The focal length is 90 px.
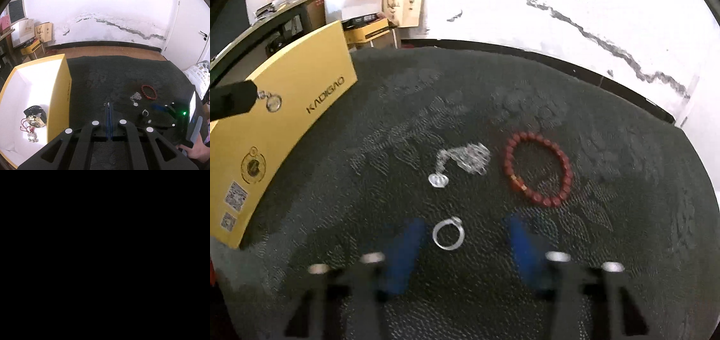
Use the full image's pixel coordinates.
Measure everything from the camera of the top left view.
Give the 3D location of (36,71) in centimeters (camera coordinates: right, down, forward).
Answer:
(-24.4, -4.8, 22.6)

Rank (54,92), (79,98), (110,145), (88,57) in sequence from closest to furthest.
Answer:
(54,92) < (110,145) < (79,98) < (88,57)

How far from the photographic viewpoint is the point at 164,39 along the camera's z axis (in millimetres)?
1348

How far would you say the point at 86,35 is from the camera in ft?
4.19

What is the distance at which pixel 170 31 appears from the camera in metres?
1.07

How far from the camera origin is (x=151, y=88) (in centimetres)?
28.7

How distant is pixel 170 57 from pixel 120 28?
1.16 meters

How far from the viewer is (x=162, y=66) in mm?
406

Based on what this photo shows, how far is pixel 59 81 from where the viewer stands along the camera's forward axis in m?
0.17

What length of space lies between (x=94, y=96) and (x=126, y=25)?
4.837ft

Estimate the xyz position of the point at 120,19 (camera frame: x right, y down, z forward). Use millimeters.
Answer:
(244, -1092, 1098)

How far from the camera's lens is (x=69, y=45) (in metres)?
1.35

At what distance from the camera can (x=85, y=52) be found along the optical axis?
1.29 meters

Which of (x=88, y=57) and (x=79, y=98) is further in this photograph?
(x=88, y=57)

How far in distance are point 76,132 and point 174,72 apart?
563mm

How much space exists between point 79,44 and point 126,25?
0.90 meters

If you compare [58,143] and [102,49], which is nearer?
[58,143]
